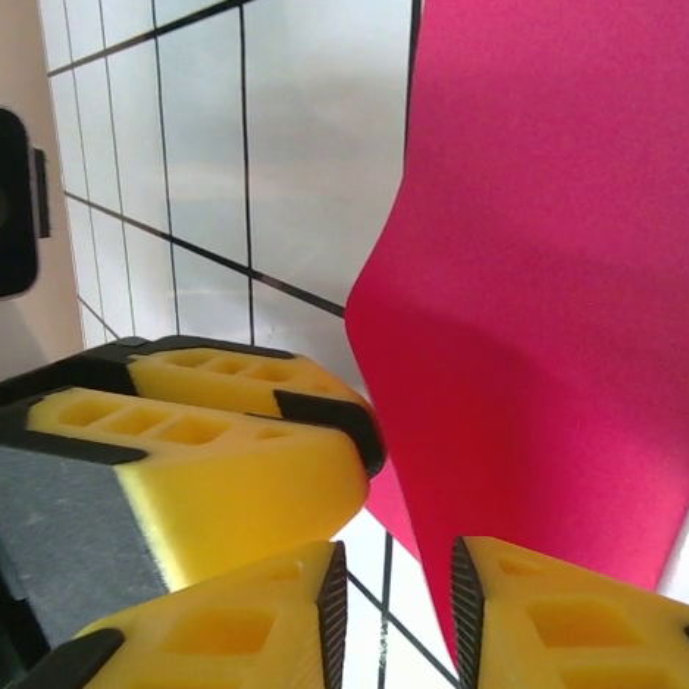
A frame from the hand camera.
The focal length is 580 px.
Euclidean distance to the pink sheet seen at x=625, y=160 from fingertips = 82mm.
